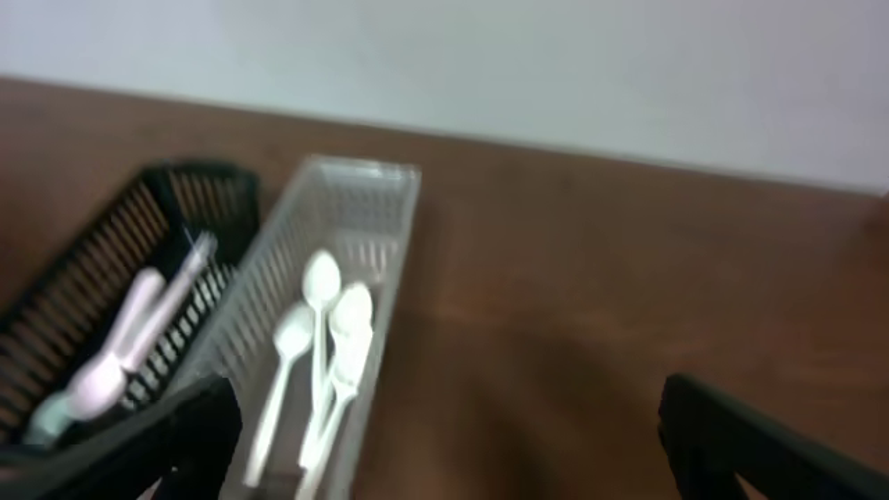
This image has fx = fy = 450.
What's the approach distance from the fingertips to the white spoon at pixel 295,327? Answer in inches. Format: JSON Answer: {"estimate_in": 11.2}
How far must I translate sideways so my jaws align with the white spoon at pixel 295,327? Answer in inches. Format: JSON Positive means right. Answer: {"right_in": -5.5}
